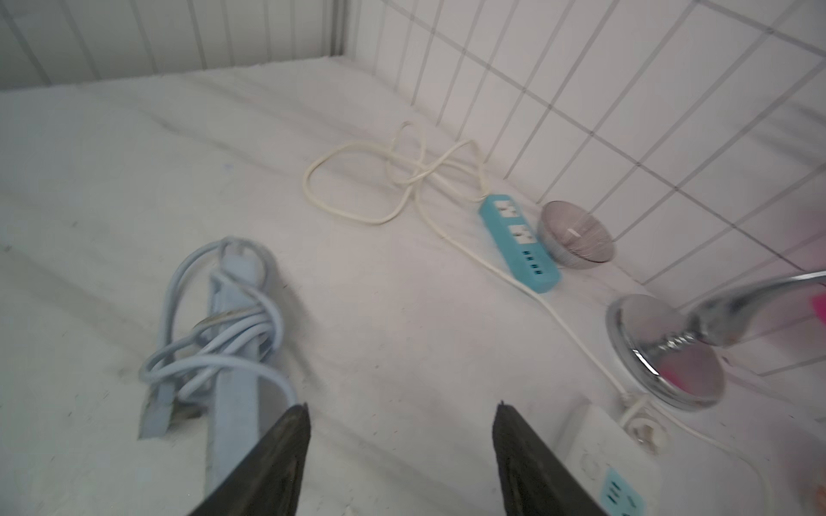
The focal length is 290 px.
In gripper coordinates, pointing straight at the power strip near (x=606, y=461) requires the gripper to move down.
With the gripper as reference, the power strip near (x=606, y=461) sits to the right.
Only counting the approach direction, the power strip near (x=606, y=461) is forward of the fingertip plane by 10 cm.
